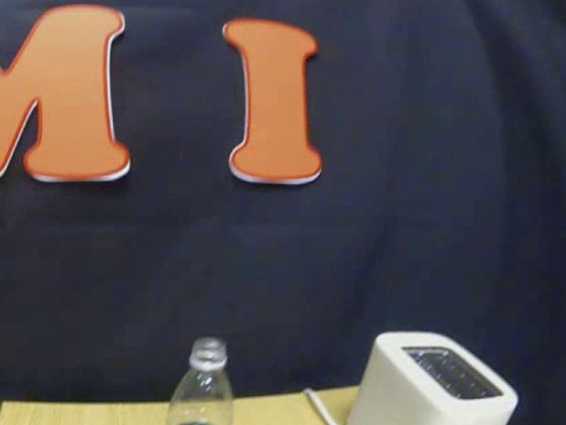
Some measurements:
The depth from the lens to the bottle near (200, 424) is 33.8 cm.
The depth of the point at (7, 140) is 52.4 cm.
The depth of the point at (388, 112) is 75.1 cm.
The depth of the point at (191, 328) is 65.7 cm.
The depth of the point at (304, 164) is 69.9 cm.
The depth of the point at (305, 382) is 76.2 cm.
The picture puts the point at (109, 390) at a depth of 61.7 cm.
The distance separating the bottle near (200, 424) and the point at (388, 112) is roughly 62.4 cm.
